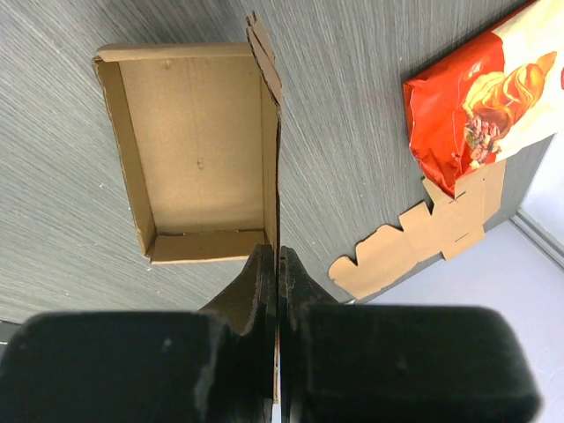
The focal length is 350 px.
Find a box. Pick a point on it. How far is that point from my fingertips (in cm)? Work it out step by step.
Where the fingertips would meet: pixel (275, 255), depth: about 14.9 cm
Box: pixel (195, 107), depth: about 19.6 cm
Forward = object depth - fingertip depth = 19.6 - 14.9 = 4.7 cm
Right of the fingertips: about -4.6 cm
Down from the fingertips: about -7.8 cm
Distance = sqrt(forward^2 + right^2 + down^2) = sqrt(4.7^2 + (-4.6)^2 + (-7.8)^2) = 10.2 cm
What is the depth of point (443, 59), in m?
0.305
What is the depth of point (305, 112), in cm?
29.4
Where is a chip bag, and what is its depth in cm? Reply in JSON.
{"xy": [490, 100], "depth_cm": 35.7}
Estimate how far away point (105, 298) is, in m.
0.364
